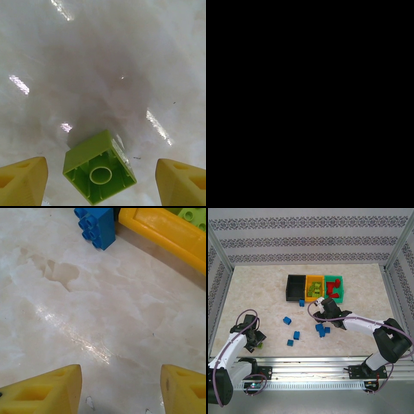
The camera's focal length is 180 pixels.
| EE vertical move in image to aim at the blue lego located at (x=95, y=219) | Up |
| end effector advance needed to reach the blue lego located at (x=95, y=219) | 107 mm |
| the blue lego located at (x=95, y=219) left-right offset relative to the gripper | 22 mm to the left |
| TCP centering move for the orange-yellow bin located at (x=180, y=237) | 52 mm to the right and 58 mm up |
